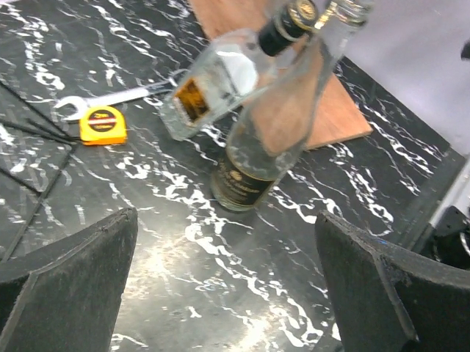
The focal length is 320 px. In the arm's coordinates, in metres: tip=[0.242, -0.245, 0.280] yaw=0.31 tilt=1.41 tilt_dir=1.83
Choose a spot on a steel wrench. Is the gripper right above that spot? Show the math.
Steel wrench: at (83, 104)
Going straight down, the gripper lands at: (167, 303)
Gap right in the picture ≈ -0.148 m
Gap up in the picture ≈ 0.264 m
Picture right, in the arm's axes = (cos(yaw), sin(yaw)) = (cos(0.31), sin(0.31)) = (0.952, 0.305)
Picture up, in the arm's axes = (-sin(yaw), cos(yaw)) = (-0.305, 0.952)
Move = gap right · picture right + gap up · picture up = -0.148 · (0.952, 0.305) + 0.264 · (-0.305, 0.952) = (-0.221, 0.206) m
New position = tip + move = (0.242, -0.245) + (-0.221, 0.206) = (0.021, -0.039) m
Length of the move = √((-0.221)² + 0.206²) = 0.302 m
Lined up (within 0.02 m)? 0.302 ≥ 0.02, so no
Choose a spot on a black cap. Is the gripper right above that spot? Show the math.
Black cap: at (293, 22)
Going straight down, the gripper lands at: (167, 303)
Gap right in the picture ≈ 0.054 m
Gap up in the picture ≈ 0.172 m
Picture right, in the arm's axes = (cos(yaw), sin(yaw)) = (cos(0.31), sin(0.31)) = (0.952, 0.305)
Picture up, in the arm's axes = (-sin(yaw), cos(yaw)) = (-0.305, 0.952)
Move = gap right · picture right + gap up · picture up = 0.054 · (0.952, 0.305) + 0.172 · (-0.305, 0.952) = (-0.001, 0.180) m
New position = tip + move = (0.242, -0.245) + (-0.001, 0.180) = (0.241, -0.065) m
Length of the move = √((-0.001)² + 0.180²) = 0.180 m
Lined up (within 0.02 m)? 0.180 ≥ 0.02, so no
